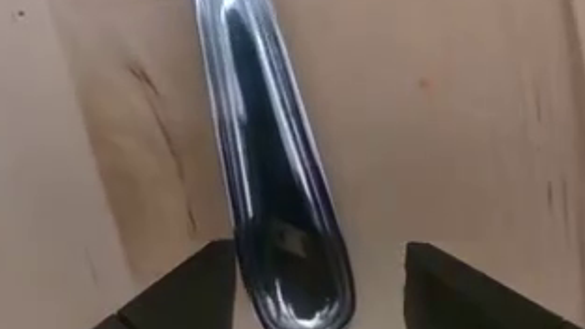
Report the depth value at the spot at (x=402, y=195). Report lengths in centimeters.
~11.6 cm

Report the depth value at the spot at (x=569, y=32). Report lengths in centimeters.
~11.2 cm

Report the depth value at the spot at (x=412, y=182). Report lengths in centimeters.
~11.5 cm

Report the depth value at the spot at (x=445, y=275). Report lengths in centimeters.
~8.8 cm

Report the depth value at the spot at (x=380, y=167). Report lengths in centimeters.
~11.4 cm

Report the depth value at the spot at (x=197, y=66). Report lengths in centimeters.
~11.0 cm

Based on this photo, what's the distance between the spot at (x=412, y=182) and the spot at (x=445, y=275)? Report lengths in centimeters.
~3.0 cm

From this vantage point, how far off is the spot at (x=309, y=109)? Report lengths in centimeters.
~11.2 cm

